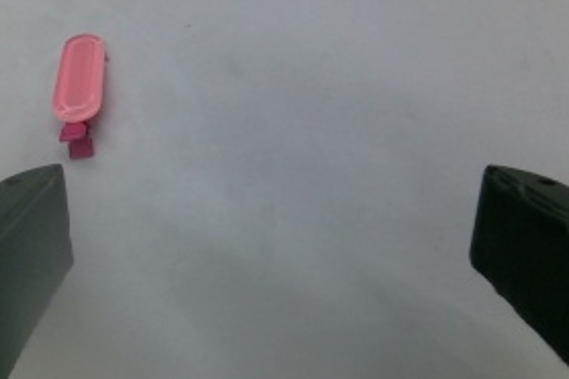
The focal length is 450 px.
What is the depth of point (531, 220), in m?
0.08
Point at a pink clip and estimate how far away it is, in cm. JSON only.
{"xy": [76, 103], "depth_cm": 14.5}
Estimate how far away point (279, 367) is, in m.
0.11
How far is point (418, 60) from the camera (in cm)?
16.9
